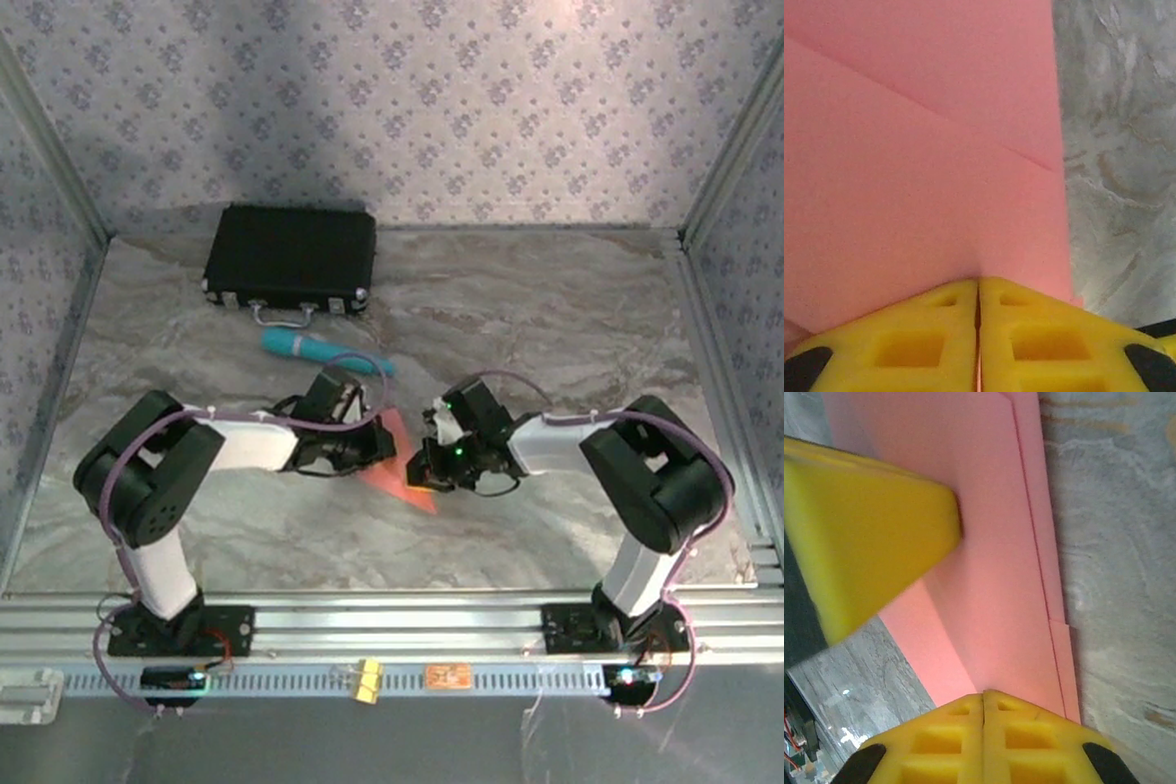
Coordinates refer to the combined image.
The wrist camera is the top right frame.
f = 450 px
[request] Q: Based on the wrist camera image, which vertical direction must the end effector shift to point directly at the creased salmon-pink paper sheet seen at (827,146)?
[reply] up
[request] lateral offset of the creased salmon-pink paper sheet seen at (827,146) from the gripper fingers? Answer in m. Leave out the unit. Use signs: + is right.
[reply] -0.021
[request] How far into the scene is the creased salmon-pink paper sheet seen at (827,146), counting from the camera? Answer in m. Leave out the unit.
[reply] 0.064
